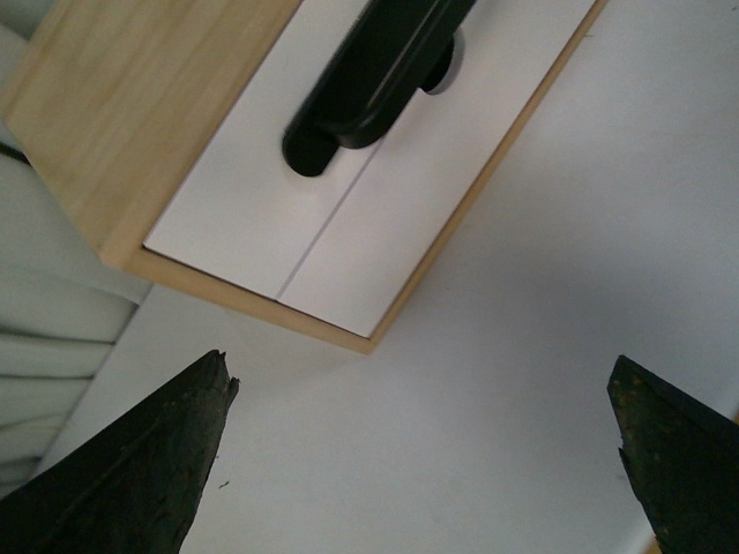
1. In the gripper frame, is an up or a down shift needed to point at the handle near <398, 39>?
Up.
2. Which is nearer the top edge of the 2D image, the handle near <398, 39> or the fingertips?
The handle near <398, 39>.
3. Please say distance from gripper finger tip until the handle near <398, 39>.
15.9 centimetres.
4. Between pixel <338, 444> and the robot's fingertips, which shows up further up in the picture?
The robot's fingertips.
